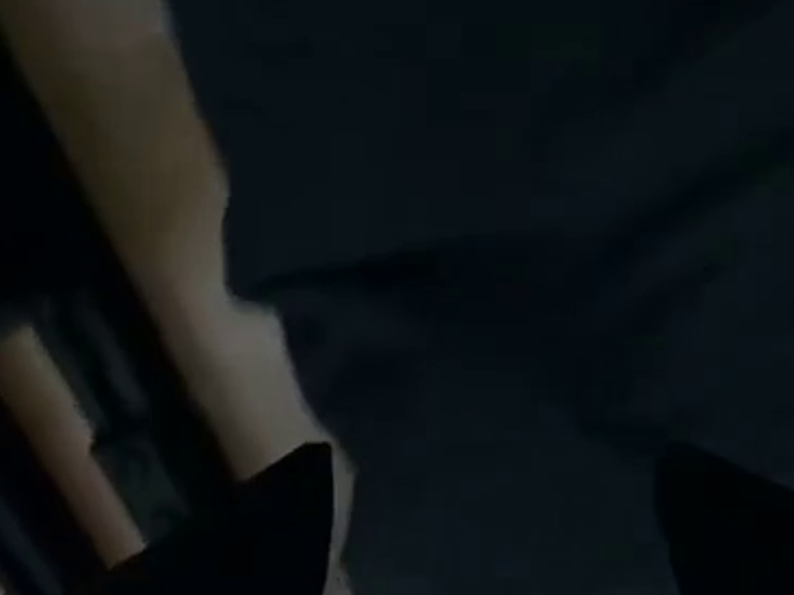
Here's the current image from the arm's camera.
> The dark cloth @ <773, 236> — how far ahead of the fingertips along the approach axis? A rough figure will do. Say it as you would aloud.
fifty-three millimetres
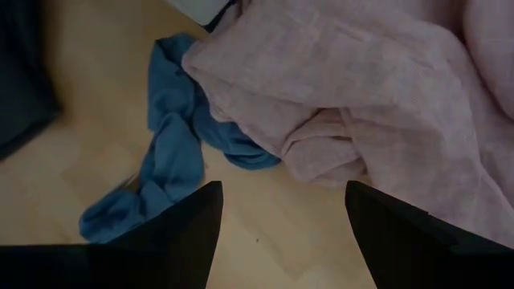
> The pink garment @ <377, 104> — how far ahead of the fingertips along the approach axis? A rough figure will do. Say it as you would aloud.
seventy millimetres
